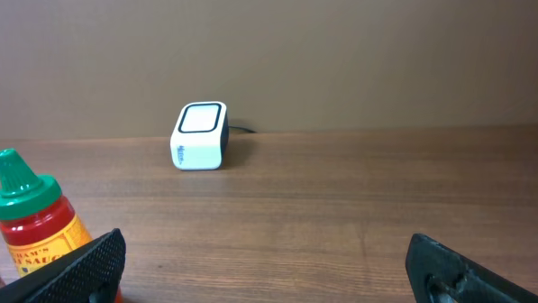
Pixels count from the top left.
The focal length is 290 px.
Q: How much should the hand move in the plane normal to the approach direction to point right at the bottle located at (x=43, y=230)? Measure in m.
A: 0.157 m to the left, 0.071 m down
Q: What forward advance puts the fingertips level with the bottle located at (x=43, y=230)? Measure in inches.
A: 3.4 in
